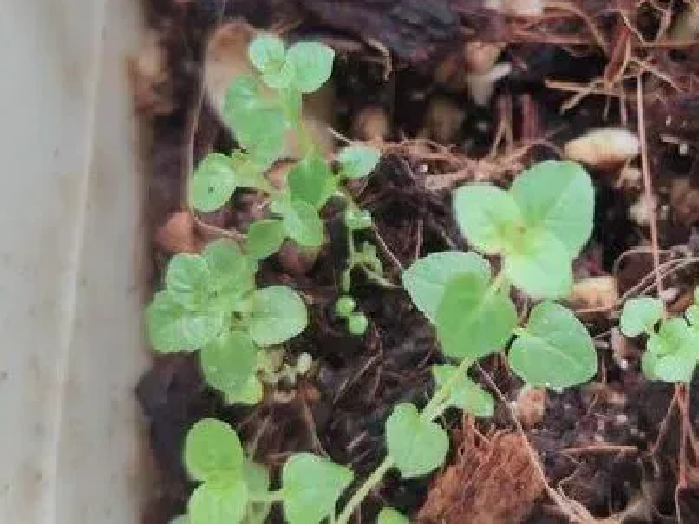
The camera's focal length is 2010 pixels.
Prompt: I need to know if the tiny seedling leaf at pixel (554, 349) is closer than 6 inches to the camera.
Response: No

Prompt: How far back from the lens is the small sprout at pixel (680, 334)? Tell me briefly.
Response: The small sprout at pixel (680, 334) sits about 7.9 inches away.

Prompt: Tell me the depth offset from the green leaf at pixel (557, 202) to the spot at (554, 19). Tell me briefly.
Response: 1.6 inches more distance.

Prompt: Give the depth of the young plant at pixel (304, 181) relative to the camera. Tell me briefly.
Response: It's about 8.1 inches away.

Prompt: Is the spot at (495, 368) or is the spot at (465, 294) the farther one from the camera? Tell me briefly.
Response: The spot at (495, 368) sits farther back.

